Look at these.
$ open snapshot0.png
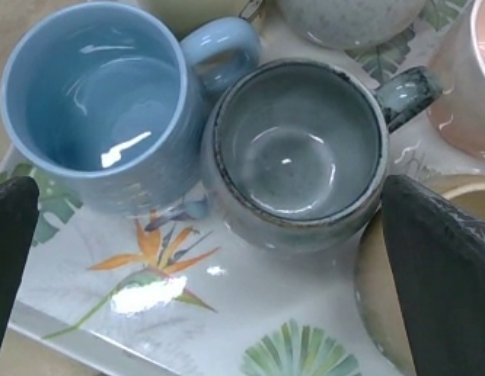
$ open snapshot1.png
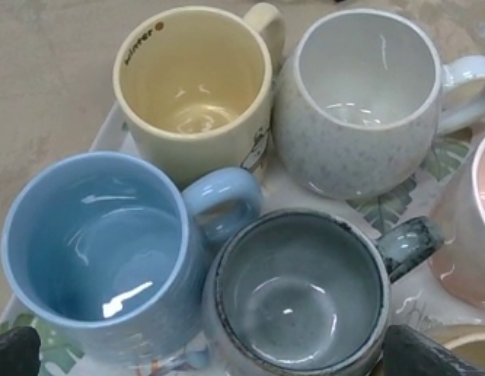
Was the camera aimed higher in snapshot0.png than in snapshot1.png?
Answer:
No.
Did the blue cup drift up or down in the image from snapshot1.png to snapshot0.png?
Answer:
Up.
